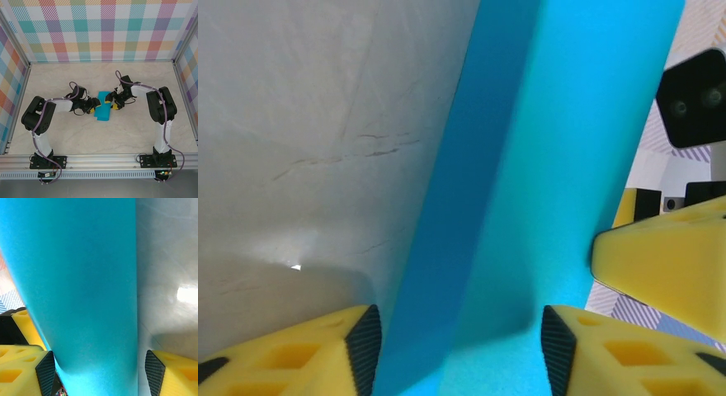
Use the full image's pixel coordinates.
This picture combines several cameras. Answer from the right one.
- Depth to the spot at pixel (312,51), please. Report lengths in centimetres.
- 6.3 cm
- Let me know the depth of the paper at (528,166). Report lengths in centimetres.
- 8.6 cm
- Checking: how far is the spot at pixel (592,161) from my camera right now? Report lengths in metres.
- 0.102 m
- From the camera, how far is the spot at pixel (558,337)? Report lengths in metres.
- 0.078 m
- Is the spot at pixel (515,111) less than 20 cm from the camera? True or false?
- True
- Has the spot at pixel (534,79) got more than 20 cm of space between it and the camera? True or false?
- False
